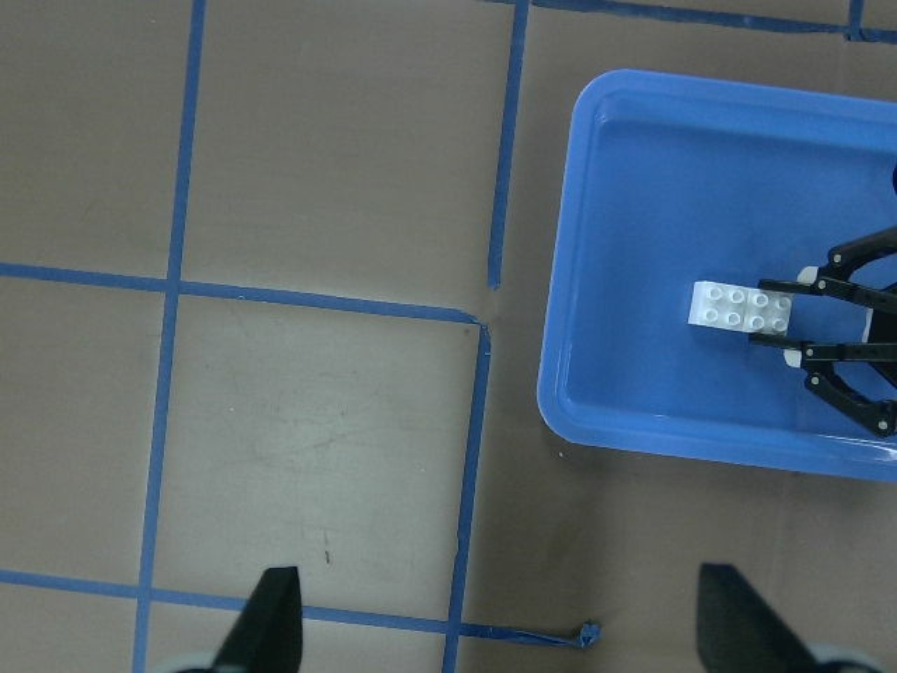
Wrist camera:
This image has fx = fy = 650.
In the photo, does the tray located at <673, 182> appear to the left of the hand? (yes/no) No
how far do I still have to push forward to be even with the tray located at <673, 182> About 339 mm, forward only.
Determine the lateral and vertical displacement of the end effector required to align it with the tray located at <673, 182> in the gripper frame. Move the gripper 153 mm to the right and 139 mm up.
